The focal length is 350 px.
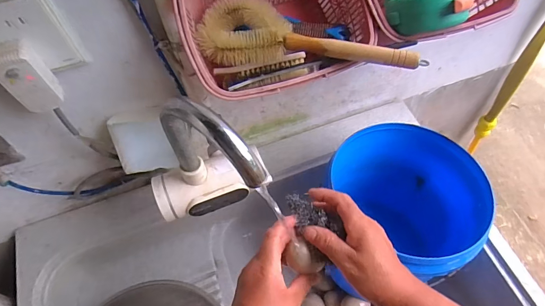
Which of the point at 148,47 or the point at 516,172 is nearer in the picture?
the point at 148,47

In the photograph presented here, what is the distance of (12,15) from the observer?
0.38m

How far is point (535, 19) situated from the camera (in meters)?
0.71

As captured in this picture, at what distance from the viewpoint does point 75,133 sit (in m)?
0.50

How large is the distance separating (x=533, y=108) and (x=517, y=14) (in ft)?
5.03

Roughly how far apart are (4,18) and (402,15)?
0.42m

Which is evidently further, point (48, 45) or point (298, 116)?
point (298, 116)

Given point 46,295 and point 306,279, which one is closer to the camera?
point 306,279

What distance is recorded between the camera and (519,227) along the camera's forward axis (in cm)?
138.5

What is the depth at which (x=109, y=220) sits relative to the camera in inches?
26.08

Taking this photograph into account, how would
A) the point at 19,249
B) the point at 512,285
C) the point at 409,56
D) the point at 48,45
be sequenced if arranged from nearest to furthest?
the point at 409,56, the point at 48,45, the point at 512,285, the point at 19,249

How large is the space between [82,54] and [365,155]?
0.47 metres

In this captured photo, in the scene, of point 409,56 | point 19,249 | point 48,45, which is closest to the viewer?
point 409,56

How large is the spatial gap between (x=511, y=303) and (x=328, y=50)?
530mm

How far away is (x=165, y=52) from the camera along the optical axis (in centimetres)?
46.3

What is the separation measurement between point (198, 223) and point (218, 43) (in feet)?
1.38

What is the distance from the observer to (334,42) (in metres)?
0.38

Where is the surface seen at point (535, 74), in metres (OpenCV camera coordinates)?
(1.632, -0.484, 2.082)

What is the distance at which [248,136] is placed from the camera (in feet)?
2.25

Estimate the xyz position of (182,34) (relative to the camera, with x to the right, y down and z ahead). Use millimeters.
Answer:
(-95, -126, 382)

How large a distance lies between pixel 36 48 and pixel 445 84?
0.77m

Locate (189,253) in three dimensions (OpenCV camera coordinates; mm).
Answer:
(-162, 199, 691)

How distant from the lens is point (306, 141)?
0.72 metres
